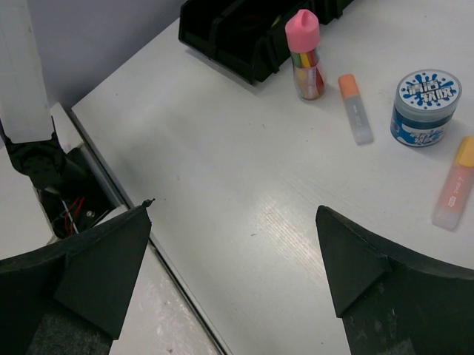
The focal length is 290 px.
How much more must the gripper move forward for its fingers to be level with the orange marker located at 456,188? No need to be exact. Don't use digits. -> One hundred thirteen millimetres.
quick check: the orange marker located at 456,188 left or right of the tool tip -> Right.
